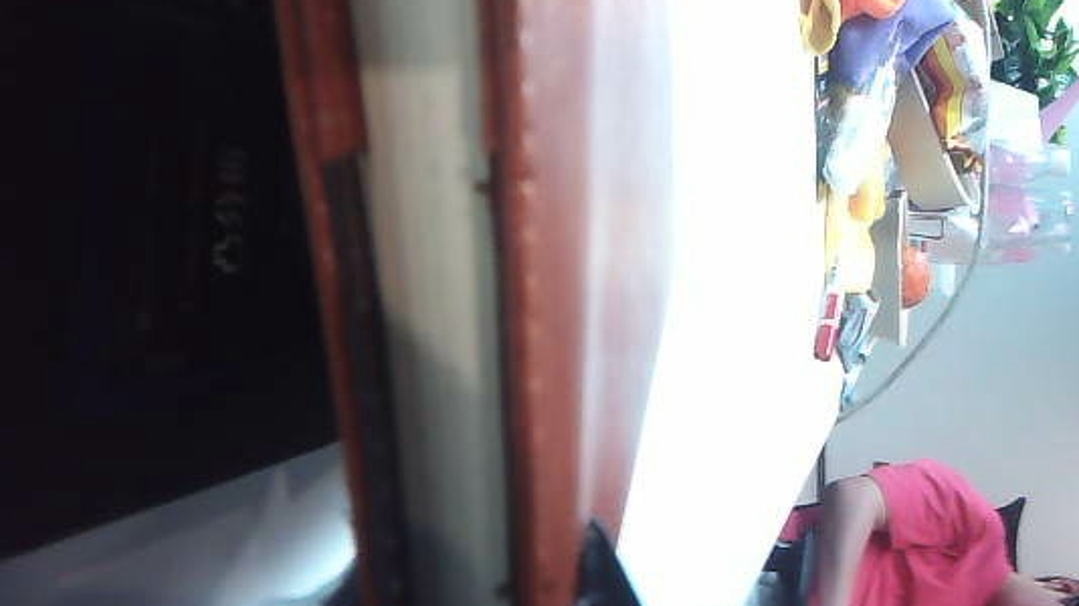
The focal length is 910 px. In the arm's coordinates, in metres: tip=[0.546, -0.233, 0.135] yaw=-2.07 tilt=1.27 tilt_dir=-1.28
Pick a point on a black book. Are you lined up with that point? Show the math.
Black book: at (120, 104)
Going straight down, the gripper lands at: (77, 514)
Error right in the image ≈ -0.007 m, ignoring height (the point only appears right of the landing spot because of the viewpoint)
Error up in the image ≈ 0.052 m
Image right, in the arm's axes = (cos(yaw), sin(yaw)) = (cos(-2.07), sin(-2.07)) = (-0.479, -0.878)
Image up, in the arm's axes = (-sin(yaw), cos(yaw)) = (0.878, -0.479)
Move = error right × image right + error up × image up = -0.007 × (-0.479, -0.878) + 0.052 × (0.878, -0.479) = (0.049, -0.019) m
Target = tip + move = (0.546, -0.233) + (0.049, -0.019) = (0.595, -0.252) m
Distance to move = √(0.049² + (-0.019)²) = 0.053 m
Lined up (within 0.02 m)? 0.053 ≥ 0.02, so no
